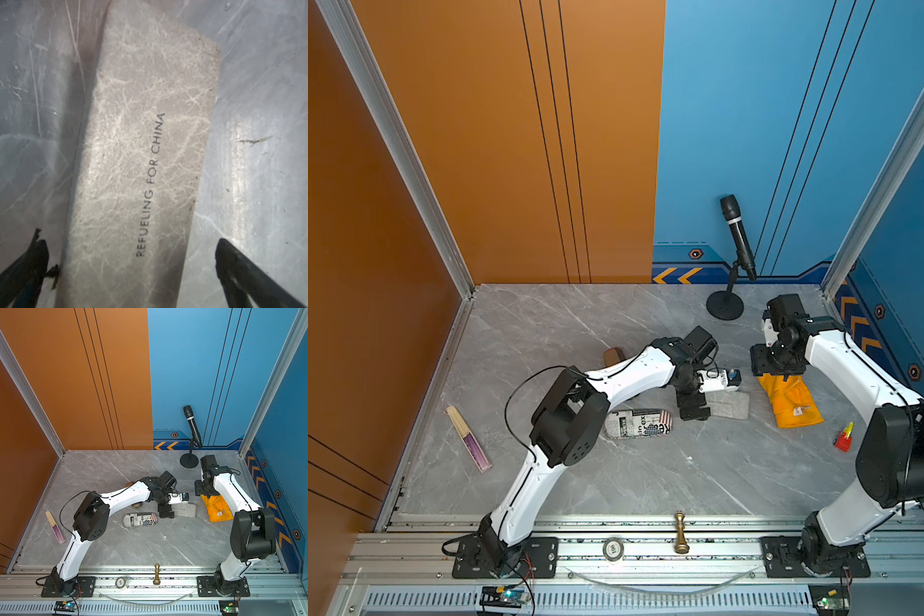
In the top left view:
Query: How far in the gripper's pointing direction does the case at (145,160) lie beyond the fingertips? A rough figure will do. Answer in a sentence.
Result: Measured along the approach axis, the fingertips are short of the case at (145,160) by 1 centimeter.
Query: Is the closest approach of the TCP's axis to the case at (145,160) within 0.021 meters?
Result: No.
